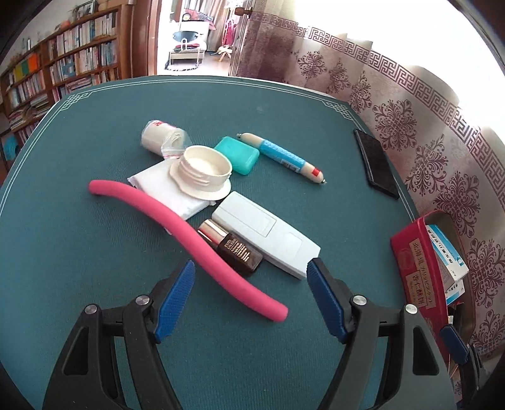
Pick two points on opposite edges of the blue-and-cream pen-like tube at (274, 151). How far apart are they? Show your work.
Physical size ≈ 12.3 cm
Endpoints: (241, 133), (325, 180)
Size in pixels = sqrt((325 - 241)^2 + (180 - 133)^2) = 96 px
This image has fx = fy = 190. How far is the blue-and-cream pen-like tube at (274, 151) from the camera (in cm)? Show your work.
Depth = focal length * physical size / size in pixels = 190 * 12.3 / 96 = 24.3 cm
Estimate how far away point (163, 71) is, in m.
2.315
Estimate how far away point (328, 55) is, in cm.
46.5
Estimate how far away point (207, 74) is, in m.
2.433
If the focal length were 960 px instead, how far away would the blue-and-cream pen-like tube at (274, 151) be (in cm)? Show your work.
Depth = focal length * physical size / size in pixels = 960 * 12.3 / 96 = 123.0 cm
